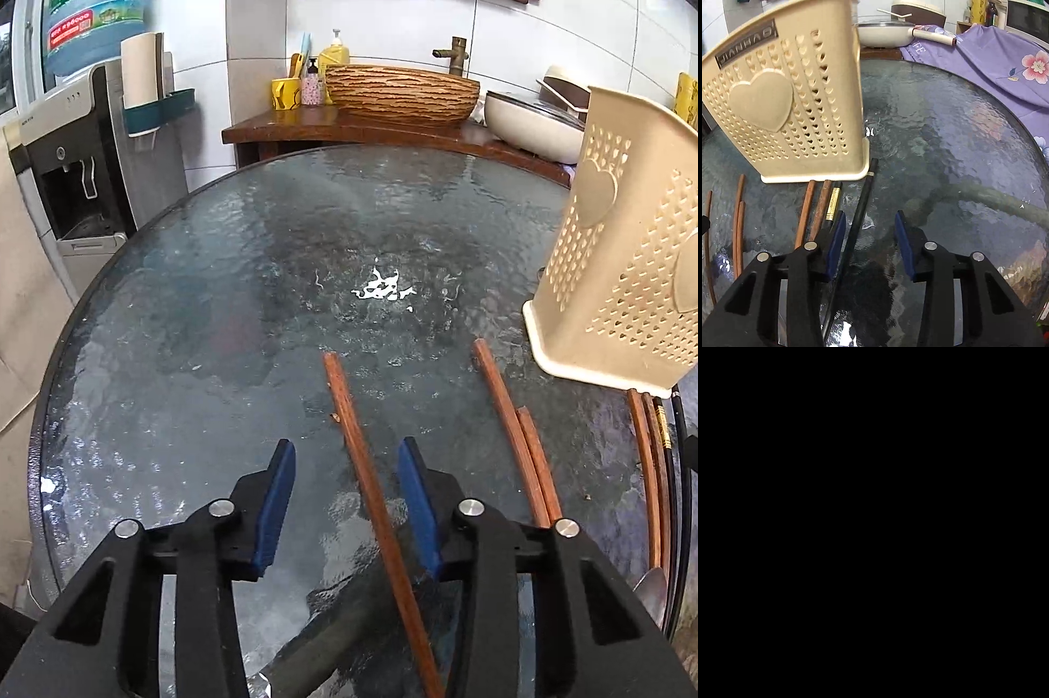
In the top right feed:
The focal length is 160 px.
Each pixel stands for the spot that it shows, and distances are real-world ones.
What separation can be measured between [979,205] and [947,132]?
11.1 centimetres

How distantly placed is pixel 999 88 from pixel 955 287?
625 mm

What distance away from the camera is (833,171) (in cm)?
15.6

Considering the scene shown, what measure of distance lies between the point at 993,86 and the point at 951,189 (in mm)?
546

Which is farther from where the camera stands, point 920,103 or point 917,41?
point 917,41

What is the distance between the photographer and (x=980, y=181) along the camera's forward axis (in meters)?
0.16

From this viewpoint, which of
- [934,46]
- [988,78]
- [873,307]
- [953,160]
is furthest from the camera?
[934,46]

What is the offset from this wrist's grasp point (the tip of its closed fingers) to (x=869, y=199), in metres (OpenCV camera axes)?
(-0.002, -0.011, 0.022)

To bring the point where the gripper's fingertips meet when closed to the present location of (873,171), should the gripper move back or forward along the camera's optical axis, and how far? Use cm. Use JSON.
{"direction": "forward", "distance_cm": 4.0}

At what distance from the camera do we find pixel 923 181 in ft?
0.53

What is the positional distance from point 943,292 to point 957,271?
0.02 meters

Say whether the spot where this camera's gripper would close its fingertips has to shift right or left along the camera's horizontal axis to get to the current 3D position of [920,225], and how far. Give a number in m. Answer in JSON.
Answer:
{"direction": "right", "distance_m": 0.043}

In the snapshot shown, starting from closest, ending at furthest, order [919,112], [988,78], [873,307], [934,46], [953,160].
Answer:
1. [873,307]
2. [953,160]
3. [919,112]
4. [988,78]
5. [934,46]

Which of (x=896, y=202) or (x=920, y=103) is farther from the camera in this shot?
(x=920, y=103)

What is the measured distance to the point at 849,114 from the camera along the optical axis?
0.343ft

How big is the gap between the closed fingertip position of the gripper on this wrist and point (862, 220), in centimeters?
1.4

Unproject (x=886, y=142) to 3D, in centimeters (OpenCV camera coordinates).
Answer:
(1.3, -3.7, 19.6)

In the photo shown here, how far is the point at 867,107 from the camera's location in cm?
24.9

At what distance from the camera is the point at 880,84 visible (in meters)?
0.31

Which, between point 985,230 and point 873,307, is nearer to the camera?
point 873,307

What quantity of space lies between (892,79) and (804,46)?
307 millimetres

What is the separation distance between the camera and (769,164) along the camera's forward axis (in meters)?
0.14

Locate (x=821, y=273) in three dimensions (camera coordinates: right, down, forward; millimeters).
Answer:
(-25, 46, 63)

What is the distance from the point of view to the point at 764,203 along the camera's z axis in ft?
0.50

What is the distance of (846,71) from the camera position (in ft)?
0.26

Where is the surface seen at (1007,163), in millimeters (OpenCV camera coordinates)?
(180, -14, 170)

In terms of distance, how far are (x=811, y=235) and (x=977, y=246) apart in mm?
146
